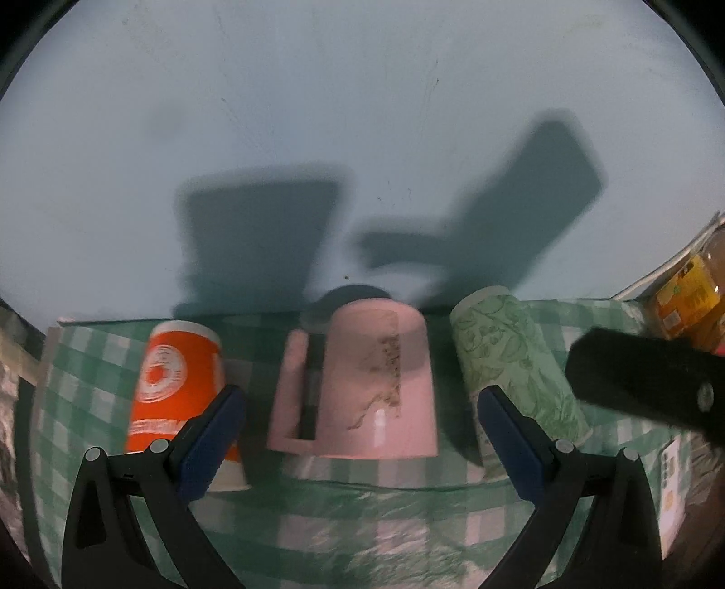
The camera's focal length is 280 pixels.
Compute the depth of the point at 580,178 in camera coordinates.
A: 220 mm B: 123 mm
B
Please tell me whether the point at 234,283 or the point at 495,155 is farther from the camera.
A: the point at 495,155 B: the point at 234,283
B
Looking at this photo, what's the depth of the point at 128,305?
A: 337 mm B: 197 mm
B
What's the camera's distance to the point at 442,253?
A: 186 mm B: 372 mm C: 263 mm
A
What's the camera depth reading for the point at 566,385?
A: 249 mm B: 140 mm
B
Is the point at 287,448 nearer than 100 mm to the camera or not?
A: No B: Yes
A
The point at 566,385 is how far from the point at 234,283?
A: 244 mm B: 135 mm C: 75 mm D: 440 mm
A
